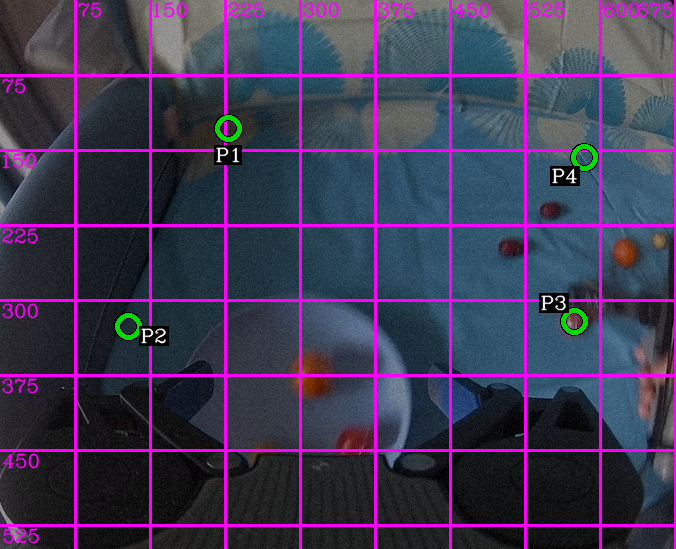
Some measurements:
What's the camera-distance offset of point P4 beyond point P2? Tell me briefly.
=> The range offset of point P4 beyond point P2 is 9.0 centimeters.
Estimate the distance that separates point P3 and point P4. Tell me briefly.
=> The actual distance between point P3 and point P4 is close to 32.8 centimeters.
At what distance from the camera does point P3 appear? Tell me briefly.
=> From the lens, point P3 is about 26.2 centimeters away.
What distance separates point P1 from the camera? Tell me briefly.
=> Seen from the camera, point P1 lies at a depth of 49.3 centimeters.
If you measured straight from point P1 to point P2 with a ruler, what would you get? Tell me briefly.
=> The distance from point P1 to point P2 is 35.6 centimeters.
